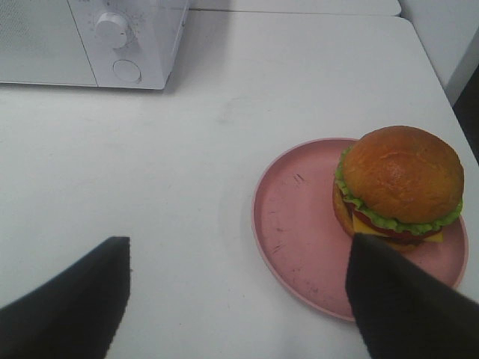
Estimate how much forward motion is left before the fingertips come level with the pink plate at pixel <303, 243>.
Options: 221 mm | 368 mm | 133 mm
221 mm
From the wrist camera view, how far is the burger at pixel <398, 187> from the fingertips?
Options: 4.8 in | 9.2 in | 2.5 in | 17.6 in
9.2 in
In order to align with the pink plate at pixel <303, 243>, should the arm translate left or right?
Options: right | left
right
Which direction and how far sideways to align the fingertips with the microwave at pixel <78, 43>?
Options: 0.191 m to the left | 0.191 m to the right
0.191 m to the left
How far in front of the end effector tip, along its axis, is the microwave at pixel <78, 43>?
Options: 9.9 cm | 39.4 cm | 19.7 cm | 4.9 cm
39.4 cm
